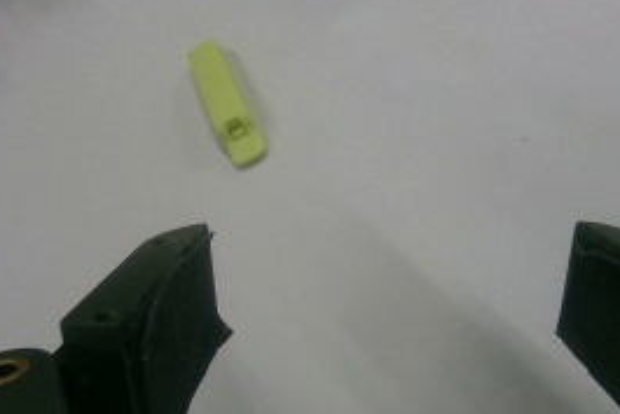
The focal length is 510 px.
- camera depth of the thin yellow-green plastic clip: 18 cm
